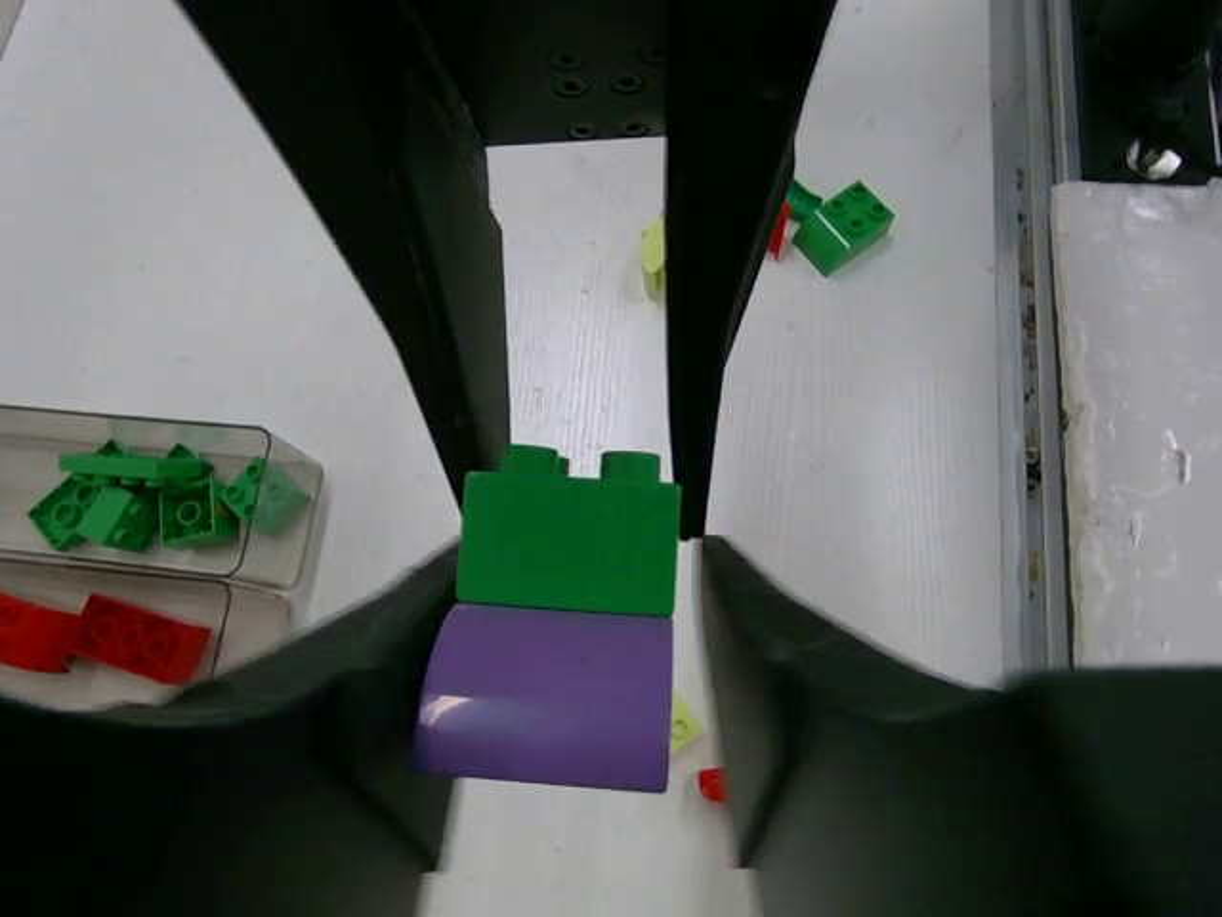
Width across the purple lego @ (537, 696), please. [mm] 31 mm
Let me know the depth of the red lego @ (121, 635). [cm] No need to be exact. 39 cm
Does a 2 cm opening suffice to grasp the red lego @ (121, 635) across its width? no
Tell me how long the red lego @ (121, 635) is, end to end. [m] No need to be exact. 0.07 m
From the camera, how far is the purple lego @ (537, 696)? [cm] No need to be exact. 9 cm
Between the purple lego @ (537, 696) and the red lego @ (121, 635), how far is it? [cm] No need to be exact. 40 cm
